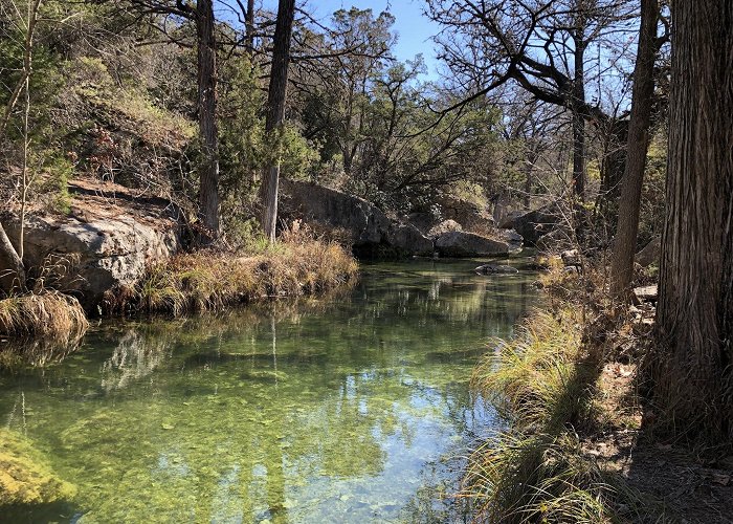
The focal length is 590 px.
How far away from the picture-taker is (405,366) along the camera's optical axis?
7.46 m

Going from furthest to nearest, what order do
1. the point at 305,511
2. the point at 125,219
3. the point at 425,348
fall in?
1. the point at 125,219
2. the point at 425,348
3. the point at 305,511

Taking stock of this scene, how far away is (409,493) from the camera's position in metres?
4.07

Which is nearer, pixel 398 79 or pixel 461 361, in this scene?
pixel 461 361

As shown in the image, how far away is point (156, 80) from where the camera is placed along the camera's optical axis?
14273mm

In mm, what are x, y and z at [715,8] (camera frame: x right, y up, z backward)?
(2280, 1651, -3855)

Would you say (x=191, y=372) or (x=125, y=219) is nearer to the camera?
(x=191, y=372)

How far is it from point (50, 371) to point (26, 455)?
2.42m

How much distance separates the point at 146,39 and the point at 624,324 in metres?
12.2

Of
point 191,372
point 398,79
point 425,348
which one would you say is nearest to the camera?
point 191,372

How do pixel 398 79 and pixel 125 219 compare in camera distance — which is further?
pixel 398 79

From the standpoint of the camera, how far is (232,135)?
1271 centimetres

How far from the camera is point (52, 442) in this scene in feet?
15.6

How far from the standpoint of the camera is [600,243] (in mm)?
8586

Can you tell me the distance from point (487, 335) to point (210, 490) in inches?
235

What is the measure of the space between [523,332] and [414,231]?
14.6 m

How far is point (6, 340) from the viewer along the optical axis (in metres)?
7.59

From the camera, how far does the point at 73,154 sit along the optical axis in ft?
32.1

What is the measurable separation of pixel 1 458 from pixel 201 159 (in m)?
8.47

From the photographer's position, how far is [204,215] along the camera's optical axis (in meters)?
12.3

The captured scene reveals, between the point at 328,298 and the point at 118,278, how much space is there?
4.54 m

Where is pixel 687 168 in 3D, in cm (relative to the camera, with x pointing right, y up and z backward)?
(220, 64, -404)

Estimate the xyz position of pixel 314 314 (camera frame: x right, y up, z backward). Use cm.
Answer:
(-94, -96, -1073)
